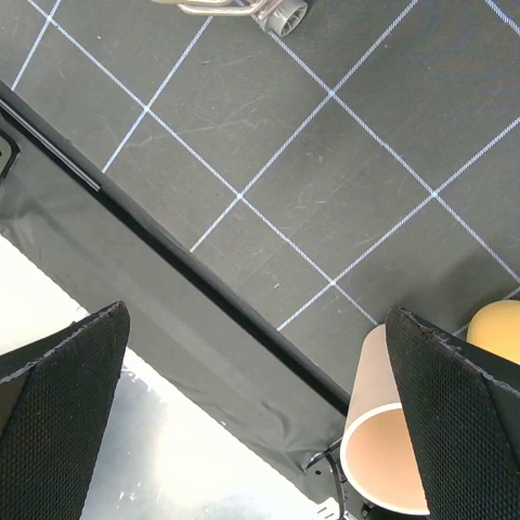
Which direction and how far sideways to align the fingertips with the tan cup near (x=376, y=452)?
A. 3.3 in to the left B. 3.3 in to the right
B.
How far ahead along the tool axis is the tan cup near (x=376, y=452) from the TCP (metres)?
0.007 m
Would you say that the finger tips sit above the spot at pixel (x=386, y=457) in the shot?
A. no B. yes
B.
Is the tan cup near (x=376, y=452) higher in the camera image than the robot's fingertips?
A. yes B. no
B.
